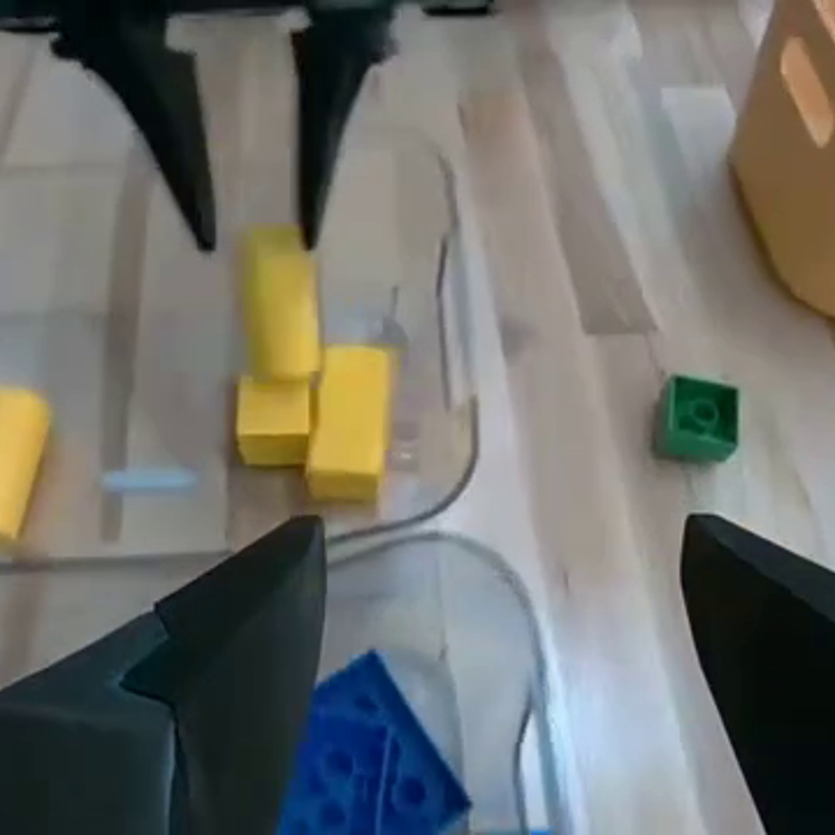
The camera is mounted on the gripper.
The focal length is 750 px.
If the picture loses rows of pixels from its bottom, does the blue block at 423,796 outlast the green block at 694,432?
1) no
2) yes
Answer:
1
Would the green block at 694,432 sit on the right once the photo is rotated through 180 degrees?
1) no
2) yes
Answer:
1
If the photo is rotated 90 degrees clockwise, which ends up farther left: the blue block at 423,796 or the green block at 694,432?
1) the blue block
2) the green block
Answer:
1
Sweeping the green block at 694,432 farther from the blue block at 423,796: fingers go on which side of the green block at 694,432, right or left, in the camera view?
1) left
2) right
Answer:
1
